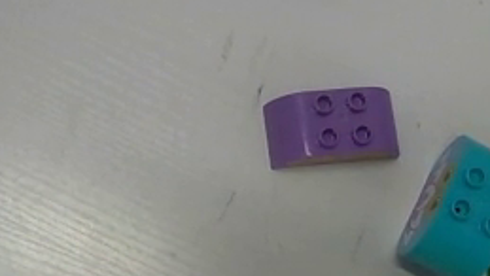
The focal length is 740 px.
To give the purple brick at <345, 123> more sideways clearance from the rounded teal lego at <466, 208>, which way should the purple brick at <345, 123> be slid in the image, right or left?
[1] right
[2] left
2
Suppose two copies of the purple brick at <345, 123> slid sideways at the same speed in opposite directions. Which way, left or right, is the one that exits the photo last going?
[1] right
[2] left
2
